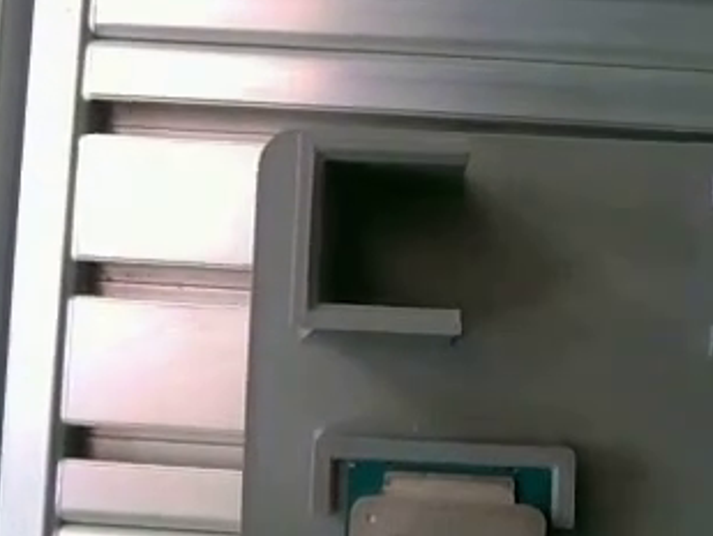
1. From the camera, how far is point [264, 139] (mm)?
227 mm
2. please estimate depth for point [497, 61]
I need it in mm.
223 mm
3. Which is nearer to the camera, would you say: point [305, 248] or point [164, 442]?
point [305, 248]
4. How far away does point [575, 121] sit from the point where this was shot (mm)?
222 mm
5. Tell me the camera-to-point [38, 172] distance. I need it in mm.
228 mm
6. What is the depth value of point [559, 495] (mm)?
198 mm
